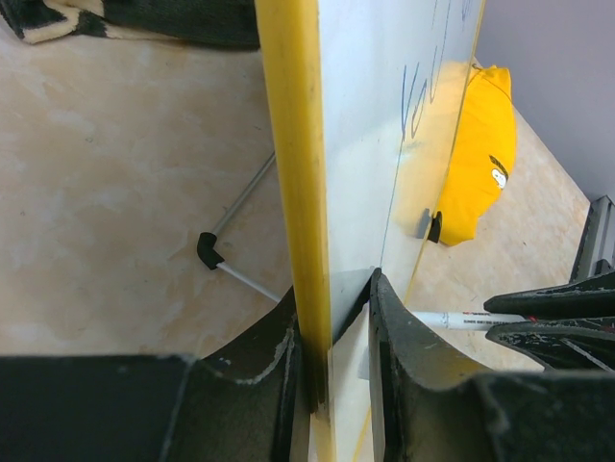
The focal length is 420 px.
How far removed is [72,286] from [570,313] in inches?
10.53

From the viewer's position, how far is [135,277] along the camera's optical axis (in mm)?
252

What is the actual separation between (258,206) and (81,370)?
11.31 inches

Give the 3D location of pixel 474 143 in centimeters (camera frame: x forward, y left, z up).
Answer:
(46.2, -19.2, 10.0)

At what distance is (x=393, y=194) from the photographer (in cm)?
14.3

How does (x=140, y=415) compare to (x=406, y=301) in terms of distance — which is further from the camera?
(x=406, y=301)

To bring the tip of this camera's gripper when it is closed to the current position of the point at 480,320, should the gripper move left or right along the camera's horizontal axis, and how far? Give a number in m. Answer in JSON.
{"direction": "right", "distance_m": 0.085}

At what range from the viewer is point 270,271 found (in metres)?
0.30

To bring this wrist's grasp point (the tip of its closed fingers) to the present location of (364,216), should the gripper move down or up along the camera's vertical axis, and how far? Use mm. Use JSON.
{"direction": "up", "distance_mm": 23}

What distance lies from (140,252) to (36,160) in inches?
3.13

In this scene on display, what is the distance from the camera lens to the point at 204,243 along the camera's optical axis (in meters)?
0.28

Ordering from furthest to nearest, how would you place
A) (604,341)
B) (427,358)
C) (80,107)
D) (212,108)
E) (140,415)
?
(212,108), (80,107), (604,341), (427,358), (140,415)

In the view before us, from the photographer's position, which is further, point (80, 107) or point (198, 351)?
point (80, 107)

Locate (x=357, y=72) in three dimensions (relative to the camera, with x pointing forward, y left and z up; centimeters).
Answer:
(7.7, -0.9, 2.9)

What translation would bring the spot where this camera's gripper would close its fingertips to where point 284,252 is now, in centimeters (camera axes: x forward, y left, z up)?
(16.4, 2.8, 0.3)

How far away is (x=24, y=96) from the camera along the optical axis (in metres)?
0.27

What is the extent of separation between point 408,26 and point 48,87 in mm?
261

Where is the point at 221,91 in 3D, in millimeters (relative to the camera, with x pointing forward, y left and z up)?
(352, 71, 116)

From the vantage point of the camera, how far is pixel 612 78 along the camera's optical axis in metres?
0.65

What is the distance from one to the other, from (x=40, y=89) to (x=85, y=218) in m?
0.09

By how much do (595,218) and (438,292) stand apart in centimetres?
48.0

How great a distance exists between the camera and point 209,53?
1.198 ft

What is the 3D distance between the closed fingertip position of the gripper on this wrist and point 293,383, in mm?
64

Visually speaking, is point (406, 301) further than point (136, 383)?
Yes

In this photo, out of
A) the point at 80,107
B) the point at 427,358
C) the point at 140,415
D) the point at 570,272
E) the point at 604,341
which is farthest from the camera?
the point at 570,272

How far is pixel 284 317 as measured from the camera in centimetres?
10.3

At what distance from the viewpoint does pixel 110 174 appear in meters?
0.27
